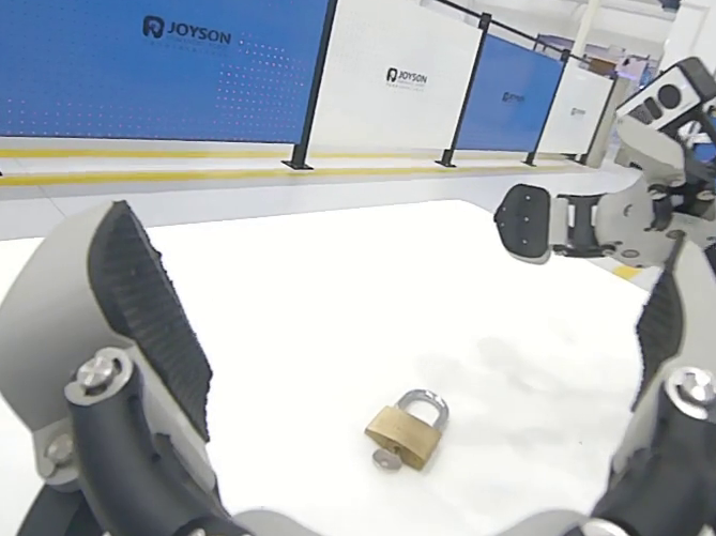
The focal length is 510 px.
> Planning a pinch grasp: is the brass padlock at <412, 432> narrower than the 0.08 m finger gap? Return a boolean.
True
